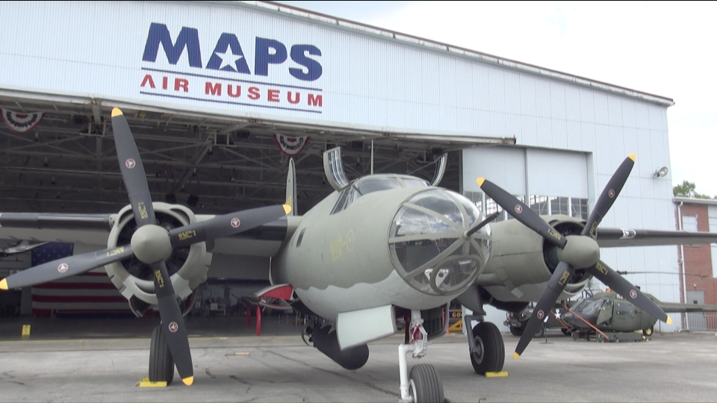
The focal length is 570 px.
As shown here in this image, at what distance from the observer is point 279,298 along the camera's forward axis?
419 inches

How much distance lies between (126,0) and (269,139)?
7320 mm

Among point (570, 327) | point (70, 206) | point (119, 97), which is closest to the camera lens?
point (119, 97)

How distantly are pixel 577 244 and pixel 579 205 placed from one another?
16423mm

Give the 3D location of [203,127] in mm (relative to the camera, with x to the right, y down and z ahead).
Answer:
(-5110, -2426, 18734)

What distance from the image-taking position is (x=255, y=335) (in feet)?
77.3

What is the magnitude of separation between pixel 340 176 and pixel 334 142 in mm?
11272

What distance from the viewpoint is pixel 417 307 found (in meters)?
7.44

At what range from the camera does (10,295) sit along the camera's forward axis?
40031 mm

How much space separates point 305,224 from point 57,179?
22.5 metres

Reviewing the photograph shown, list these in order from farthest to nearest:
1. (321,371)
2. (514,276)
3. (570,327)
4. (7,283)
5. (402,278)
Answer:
1. (570,327)
2. (321,371)
3. (514,276)
4. (7,283)
5. (402,278)

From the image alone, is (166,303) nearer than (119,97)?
Yes

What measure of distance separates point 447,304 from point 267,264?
5.88 meters

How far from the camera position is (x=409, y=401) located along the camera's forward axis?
23.5 feet

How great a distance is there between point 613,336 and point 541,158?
25.2 ft

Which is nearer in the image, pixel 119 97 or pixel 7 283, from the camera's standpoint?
pixel 7 283

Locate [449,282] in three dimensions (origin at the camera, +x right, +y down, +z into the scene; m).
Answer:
(1.15, 1.02, 7.12)

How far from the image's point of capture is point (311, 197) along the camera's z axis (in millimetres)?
33406

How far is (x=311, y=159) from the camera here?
87.9 feet

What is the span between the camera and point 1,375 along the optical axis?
38.0ft

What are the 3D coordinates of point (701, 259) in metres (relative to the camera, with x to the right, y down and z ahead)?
(18.12, 3.06, 30.00)

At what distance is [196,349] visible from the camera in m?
17.5
